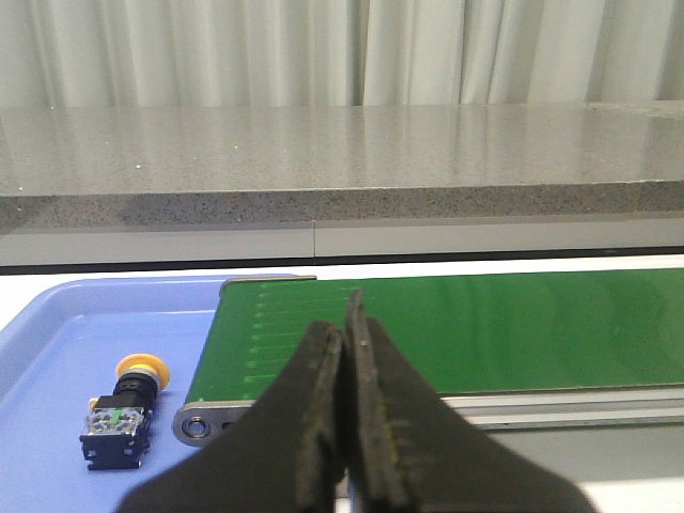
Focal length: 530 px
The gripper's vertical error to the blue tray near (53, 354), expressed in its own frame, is 17.8 cm down.
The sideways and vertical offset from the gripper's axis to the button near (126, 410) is 13.5 cm to the left and 15.2 cm down.
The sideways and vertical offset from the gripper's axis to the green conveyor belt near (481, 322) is 10.0 cm to the right and 11.4 cm down.
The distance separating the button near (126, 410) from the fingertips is 27.4 cm.
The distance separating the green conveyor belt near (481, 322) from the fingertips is 27.1 cm.
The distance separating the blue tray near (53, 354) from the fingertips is 41.6 cm.
